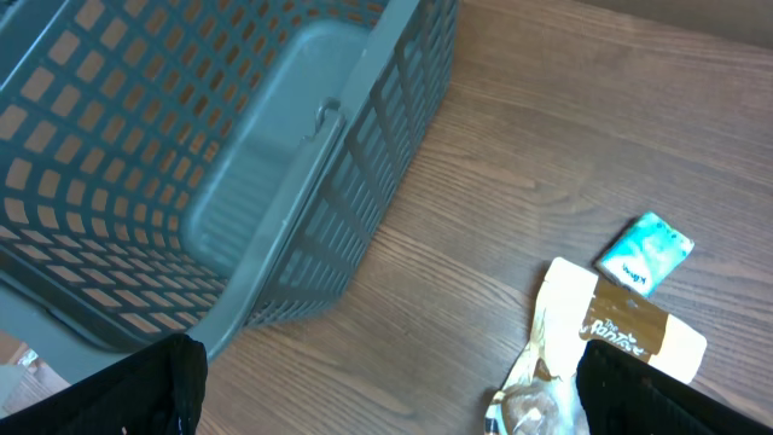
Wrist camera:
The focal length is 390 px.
A ruler laid along the green packet would read about 7.7 centimeters.
The basket sits 46.8 centimeters from the camera.
The direct distance between the green packet at (650, 249) and the basket at (213, 121) works out to 49.5 centimeters.
